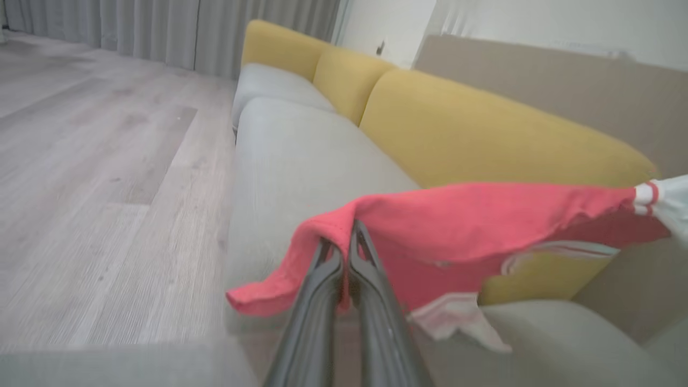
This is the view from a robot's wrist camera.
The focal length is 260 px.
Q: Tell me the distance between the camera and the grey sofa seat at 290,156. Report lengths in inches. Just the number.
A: 28.9
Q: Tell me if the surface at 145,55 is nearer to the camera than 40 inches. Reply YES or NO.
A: NO
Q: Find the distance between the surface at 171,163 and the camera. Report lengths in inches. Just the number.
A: 46.7
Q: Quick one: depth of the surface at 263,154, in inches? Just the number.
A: 28.6
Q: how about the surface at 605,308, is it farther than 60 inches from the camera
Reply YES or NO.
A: NO
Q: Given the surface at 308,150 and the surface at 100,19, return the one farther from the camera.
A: surface at 100,19
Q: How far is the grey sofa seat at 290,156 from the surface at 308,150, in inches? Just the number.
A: 3.3
